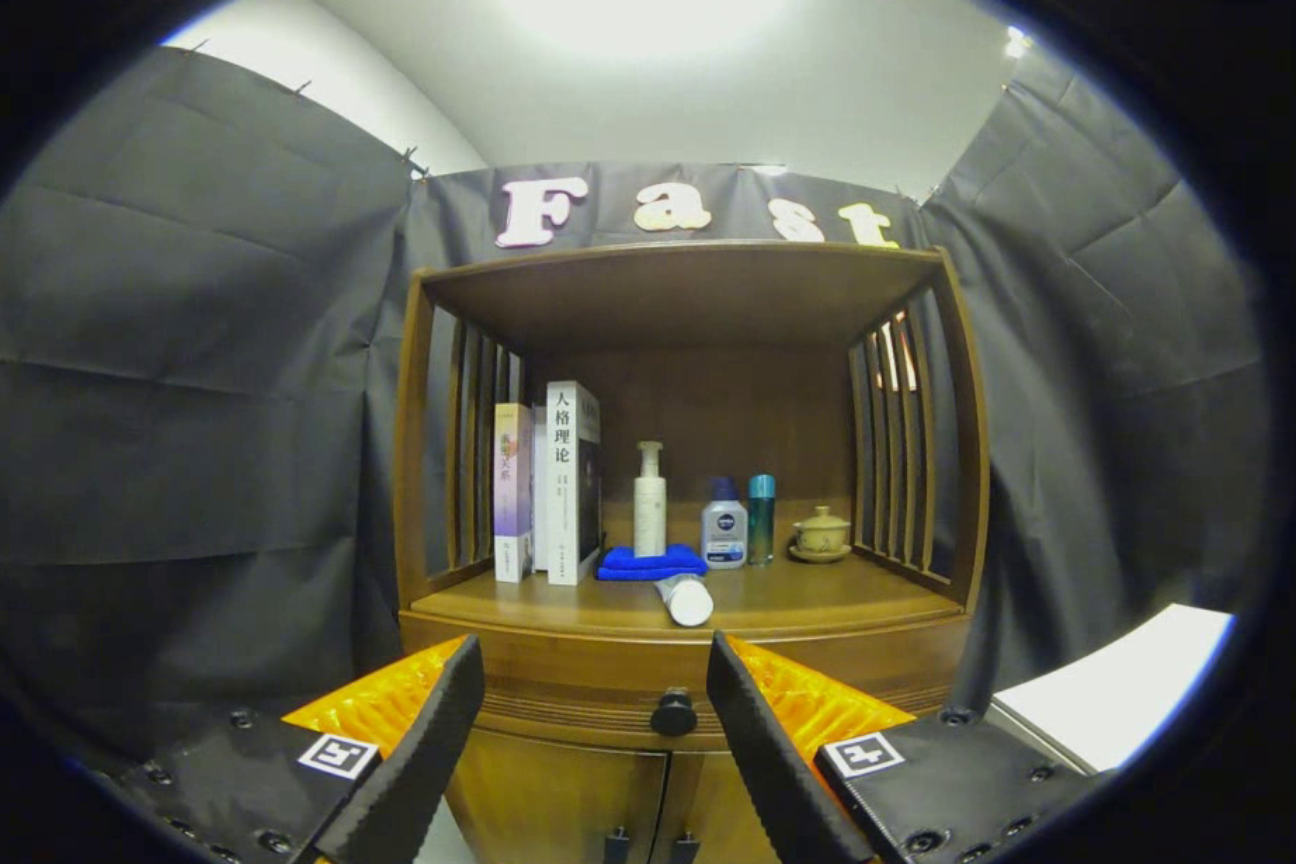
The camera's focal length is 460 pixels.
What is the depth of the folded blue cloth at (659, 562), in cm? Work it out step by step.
Physical size ≈ 12.8 cm
Opposite edges: (599, 564), (705, 562)
Size in pixels = √((705 − 599)² + (564 − 562)²) = 106 px
Depth = focal length × physical size / size in pixels = 460 × 12.8 / 106 = 55.5 cm
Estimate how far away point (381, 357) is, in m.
1.002
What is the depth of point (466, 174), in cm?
117.4
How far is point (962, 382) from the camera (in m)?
0.329
